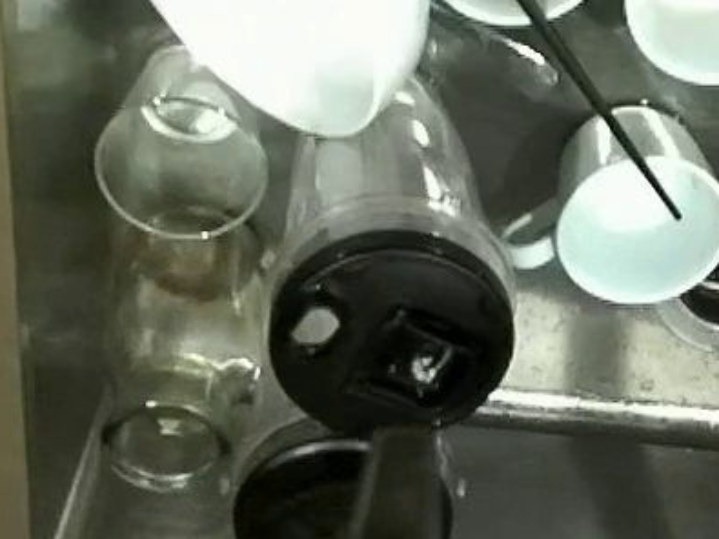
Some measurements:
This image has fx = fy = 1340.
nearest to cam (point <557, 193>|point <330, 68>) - point <330, 68>
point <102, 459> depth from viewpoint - 69 centimetres
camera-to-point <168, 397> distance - 67 centimetres
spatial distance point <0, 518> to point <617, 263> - 32 centimetres
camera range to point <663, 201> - 67 centimetres
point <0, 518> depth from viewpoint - 62 centimetres
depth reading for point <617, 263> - 68 centimetres
